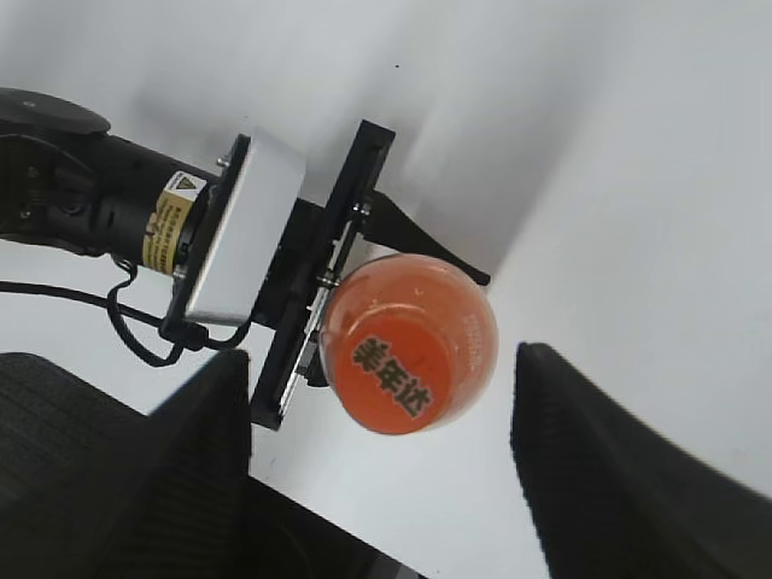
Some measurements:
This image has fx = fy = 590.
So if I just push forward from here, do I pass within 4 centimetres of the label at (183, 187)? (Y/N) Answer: N
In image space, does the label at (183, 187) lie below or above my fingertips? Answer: above
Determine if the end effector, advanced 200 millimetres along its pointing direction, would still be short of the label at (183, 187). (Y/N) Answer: N
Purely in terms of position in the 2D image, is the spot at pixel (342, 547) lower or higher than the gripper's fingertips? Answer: lower
